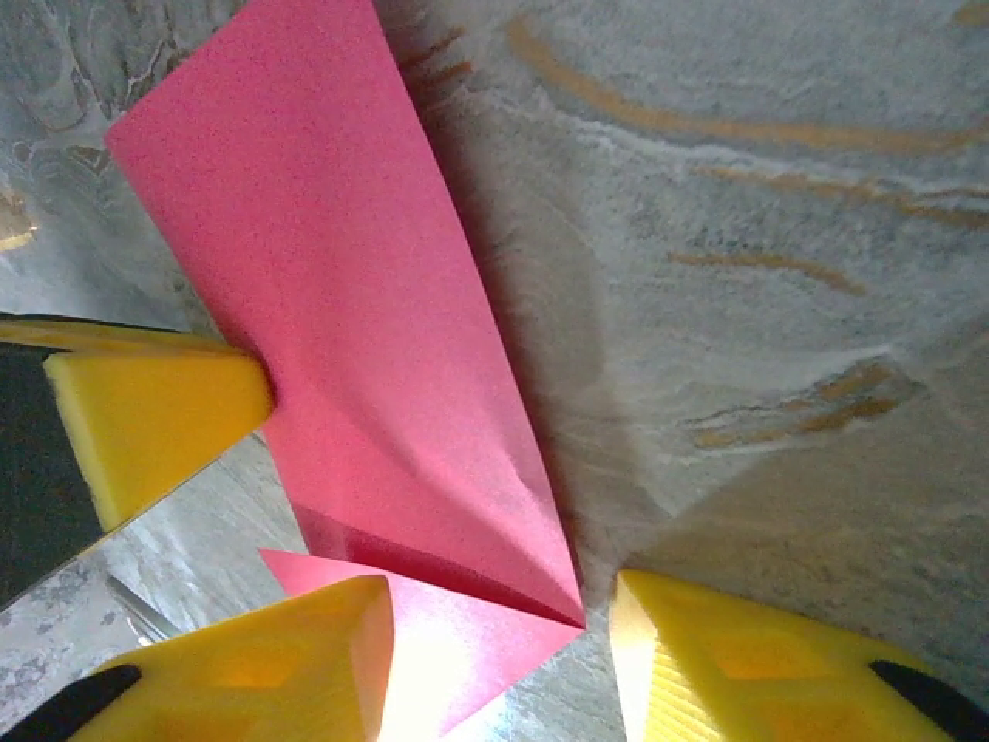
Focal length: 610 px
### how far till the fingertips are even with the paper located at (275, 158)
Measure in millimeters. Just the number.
33

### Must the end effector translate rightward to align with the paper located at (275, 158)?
Nope

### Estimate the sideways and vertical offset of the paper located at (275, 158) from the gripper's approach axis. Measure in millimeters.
left 36, up 62

